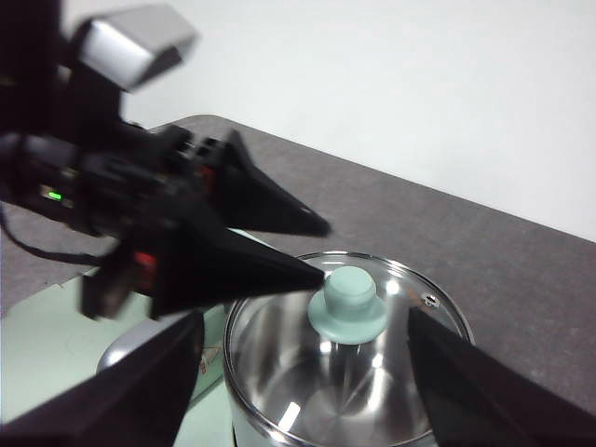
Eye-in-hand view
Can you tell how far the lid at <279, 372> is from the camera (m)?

From the look of it, the lid at <279, 372> is 0.301 metres from the camera.

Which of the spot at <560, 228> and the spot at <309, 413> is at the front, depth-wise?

When the spot at <560, 228> and the spot at <309, 413> are compared by distance to the camera, the closer is the spot at <309, 413>.

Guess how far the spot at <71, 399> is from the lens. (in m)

Measured from the camera, the spot at <71, 399> is 0.076 metres away.

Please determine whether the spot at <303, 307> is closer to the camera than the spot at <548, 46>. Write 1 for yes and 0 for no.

1

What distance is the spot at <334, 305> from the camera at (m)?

The range from the camera to the spot at <334, 305> is 0.244 metres.

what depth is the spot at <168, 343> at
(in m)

The scene depth at the spot at <168, 343> is 0.099 metres.

